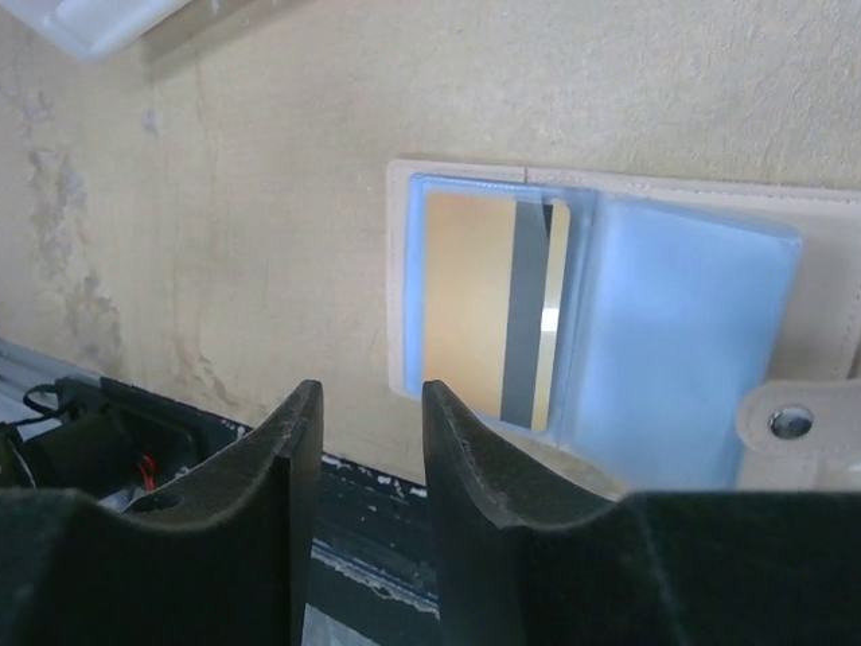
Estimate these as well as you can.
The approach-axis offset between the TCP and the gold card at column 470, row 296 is 0.074 m.
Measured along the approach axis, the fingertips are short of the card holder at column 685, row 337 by 0.033 m.
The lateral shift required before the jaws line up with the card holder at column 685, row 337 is 0.100 m right.
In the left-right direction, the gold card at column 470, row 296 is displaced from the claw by 0.038 m right.
